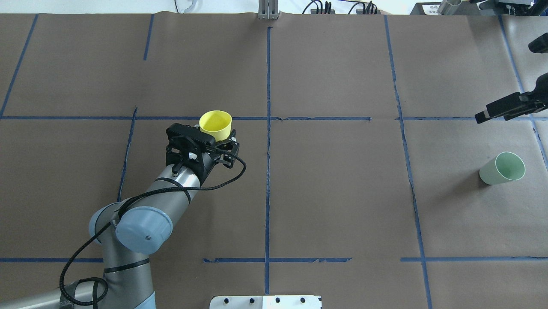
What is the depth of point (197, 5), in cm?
119.0
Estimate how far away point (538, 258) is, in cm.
76.5
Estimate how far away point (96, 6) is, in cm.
119.2
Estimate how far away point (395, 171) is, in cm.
84.5
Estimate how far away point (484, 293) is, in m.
0.73
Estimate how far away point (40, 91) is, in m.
0.93
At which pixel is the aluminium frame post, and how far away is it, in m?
(268, 9), 0.992 m
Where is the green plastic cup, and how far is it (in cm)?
(506, 166), 81.2 cm
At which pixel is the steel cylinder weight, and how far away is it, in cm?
(446, 7), 107.7 cm
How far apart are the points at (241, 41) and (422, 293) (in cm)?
89.4
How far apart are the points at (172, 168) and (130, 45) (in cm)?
65.7
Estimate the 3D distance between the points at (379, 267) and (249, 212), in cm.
35.8
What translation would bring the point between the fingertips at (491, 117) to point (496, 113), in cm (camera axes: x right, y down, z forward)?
-4.9, 0.2, -8.1
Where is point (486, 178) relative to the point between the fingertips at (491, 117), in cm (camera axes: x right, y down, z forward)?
9.6, 14.6, 15.2
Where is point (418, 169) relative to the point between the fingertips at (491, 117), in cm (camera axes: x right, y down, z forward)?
-7.2, 12.4, 18.5
